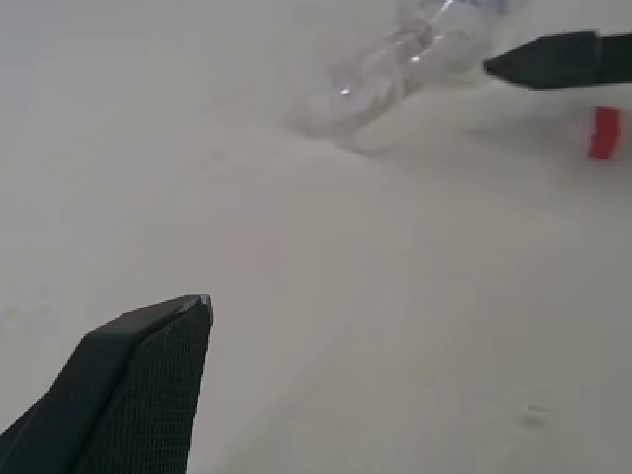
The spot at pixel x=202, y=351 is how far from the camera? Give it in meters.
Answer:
0.102 meters
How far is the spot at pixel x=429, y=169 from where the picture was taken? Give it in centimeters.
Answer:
30.0 centimeters
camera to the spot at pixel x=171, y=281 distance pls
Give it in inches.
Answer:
9.5 inches
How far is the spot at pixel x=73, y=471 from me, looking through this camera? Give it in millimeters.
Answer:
61 millimeters
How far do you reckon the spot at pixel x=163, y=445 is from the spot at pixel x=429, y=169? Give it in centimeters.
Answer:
23.8 centimeters
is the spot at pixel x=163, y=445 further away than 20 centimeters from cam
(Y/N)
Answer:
N
